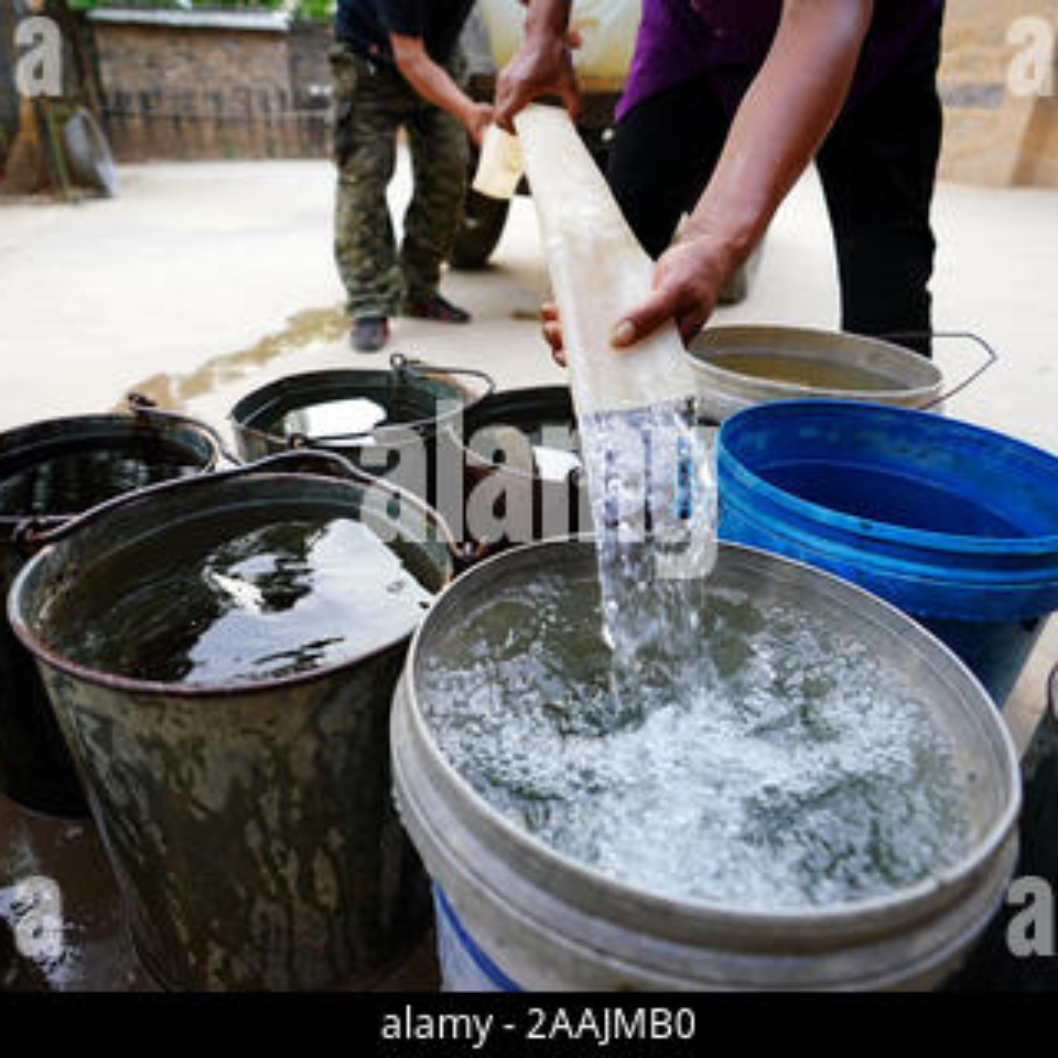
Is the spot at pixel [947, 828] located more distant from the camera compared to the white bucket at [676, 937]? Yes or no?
yes
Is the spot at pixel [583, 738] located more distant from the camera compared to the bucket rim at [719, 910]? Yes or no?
yes
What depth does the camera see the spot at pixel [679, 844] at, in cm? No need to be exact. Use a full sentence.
The camera sees the spot at pixel [679, 844] at a depth of 48 cm.
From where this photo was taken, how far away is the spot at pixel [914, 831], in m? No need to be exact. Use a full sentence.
Relative to the camera, the spot at pixel [914, 831] sits at a depth of 0.48 m.
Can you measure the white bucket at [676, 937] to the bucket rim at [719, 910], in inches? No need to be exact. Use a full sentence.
A straight line from the white bucket at [676, 937] to the bucket rim at [719, 910] would be 1 in long.
